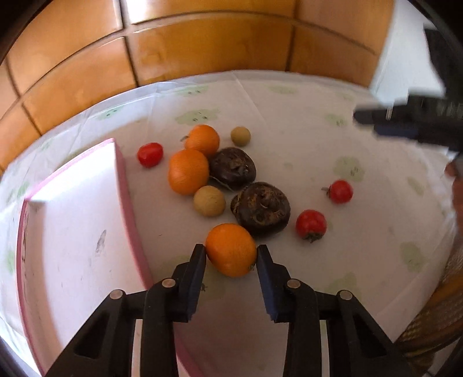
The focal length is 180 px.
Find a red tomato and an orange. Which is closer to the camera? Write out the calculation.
Red tomato: pixel (150, 153), depth: about 16.8 cm
Orange: pixel (230, 248), depth: about 10.7 cm
Compare the depths: 10.7 < 16.8
Closer: orange
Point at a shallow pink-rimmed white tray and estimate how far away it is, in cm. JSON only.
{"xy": [79, 246], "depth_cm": 12.7}
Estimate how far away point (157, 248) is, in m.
0.14
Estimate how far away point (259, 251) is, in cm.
10.6
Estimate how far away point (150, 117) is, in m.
0.23
